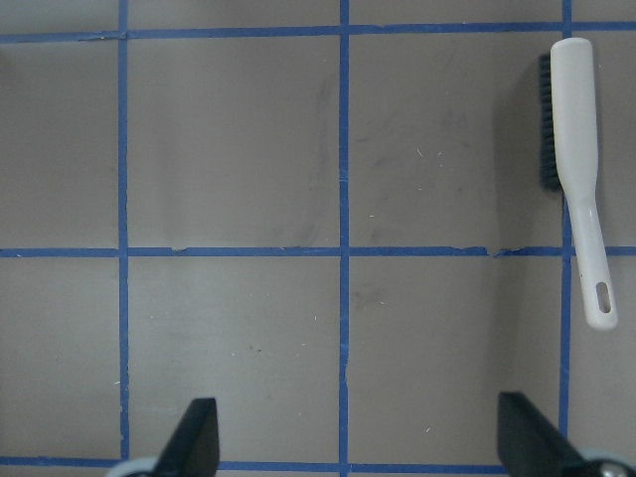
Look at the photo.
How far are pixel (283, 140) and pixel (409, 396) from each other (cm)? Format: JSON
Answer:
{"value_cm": 31}
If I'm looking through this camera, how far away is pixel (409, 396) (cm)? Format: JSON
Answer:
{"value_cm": 50}
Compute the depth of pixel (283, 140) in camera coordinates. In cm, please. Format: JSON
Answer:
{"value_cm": 50}
